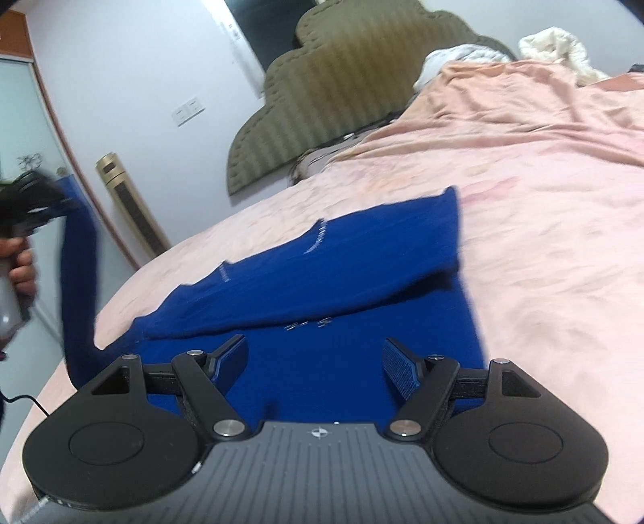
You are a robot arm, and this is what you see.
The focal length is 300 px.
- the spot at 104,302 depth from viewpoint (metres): 1.21
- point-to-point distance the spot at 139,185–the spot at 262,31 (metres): 1.10
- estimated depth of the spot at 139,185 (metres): 1.42
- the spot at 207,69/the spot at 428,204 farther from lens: spot at 207,69
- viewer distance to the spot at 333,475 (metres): 0.04
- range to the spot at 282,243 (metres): 0.45
